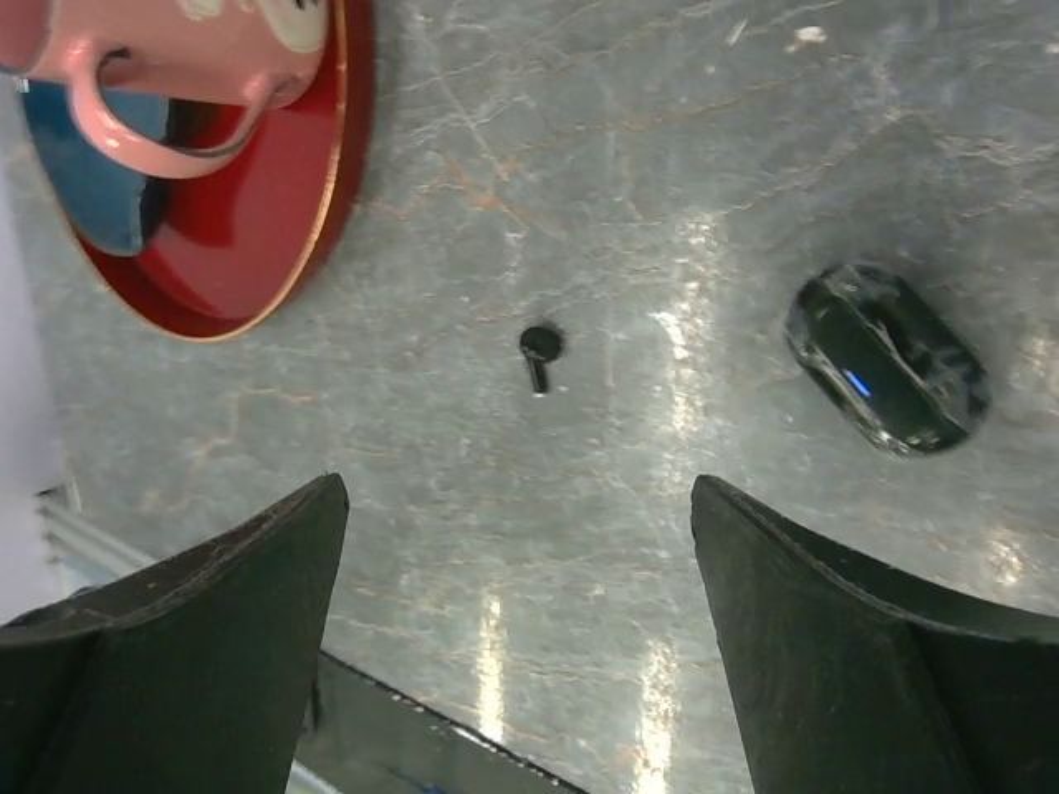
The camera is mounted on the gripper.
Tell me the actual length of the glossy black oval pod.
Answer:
approx. 6.5 centimeters
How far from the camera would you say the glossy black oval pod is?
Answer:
approx. 19.3 centimeters
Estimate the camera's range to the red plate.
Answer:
approx. 36.5 centimeters
